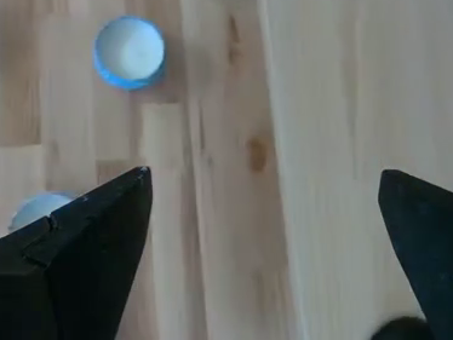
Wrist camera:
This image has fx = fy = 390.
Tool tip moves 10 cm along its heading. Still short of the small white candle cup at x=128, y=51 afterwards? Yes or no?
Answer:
Yes
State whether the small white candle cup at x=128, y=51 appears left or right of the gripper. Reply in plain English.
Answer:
Left!
